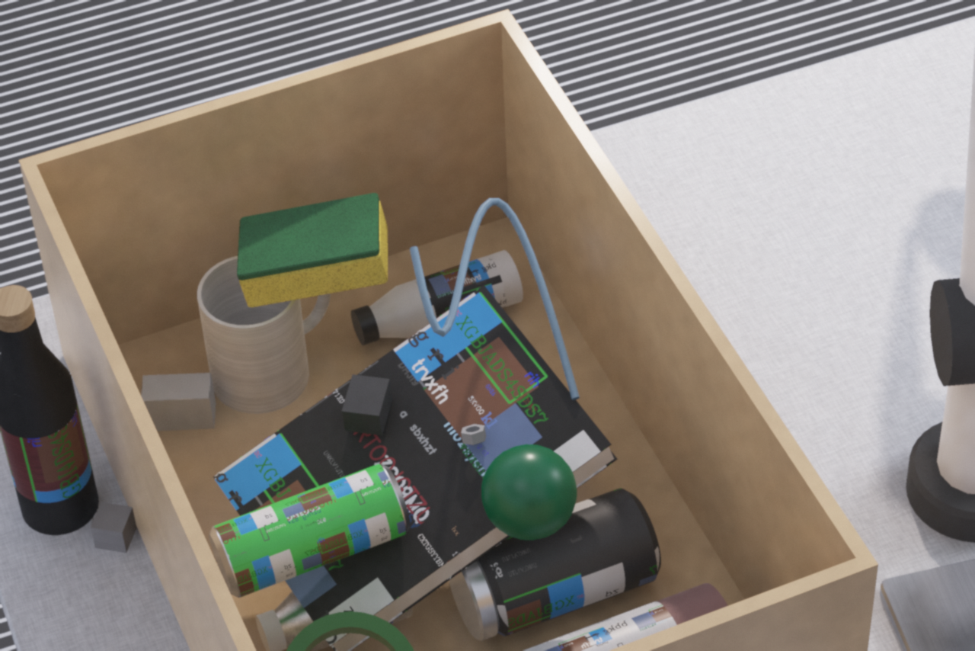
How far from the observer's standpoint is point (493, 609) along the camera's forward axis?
1906mm

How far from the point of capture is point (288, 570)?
1.849m

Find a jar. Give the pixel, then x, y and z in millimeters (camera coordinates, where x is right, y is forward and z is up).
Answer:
(560, 568), at (52, 1914, -174)

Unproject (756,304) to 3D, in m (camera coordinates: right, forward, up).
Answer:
(0.220, 2.172, 0.017)

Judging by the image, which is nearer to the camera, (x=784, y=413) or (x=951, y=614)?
(x=951, y=614)

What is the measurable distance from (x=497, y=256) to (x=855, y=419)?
1.037ft

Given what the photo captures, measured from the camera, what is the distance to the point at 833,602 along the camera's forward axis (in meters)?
1.727

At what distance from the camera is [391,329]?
2.129 m

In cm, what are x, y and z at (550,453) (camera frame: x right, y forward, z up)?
(4.4, 184.7, -8.8)

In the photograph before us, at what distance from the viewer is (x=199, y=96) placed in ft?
10.677

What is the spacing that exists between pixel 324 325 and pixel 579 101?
1.119 m

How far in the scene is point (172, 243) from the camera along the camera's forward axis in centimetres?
210.7

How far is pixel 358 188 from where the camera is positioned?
2.149 m

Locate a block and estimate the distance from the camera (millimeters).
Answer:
[367,405], 1918 millimeters

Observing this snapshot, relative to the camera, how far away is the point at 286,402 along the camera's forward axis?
2.108 meters

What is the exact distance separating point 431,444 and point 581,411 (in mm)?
112

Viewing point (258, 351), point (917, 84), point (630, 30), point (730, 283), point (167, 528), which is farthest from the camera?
point (630, 30)

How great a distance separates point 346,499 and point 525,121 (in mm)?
402

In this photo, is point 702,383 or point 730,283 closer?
point 702,383
